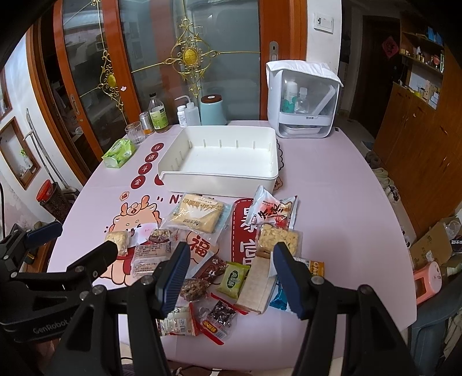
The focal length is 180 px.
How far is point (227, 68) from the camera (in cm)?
60.6
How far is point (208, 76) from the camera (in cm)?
63.8
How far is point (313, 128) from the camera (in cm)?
60.4
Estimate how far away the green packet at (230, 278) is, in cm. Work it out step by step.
Actual span ≈ 3.9 cm
Edges: (223, 276), (243, 283)
Span in the image = √((243 - 223)² + (283 - 276)²) = 21 px
Distance = focal length × actual span / span in the image = 180 × 3.9 / 21 = 33.4 cm
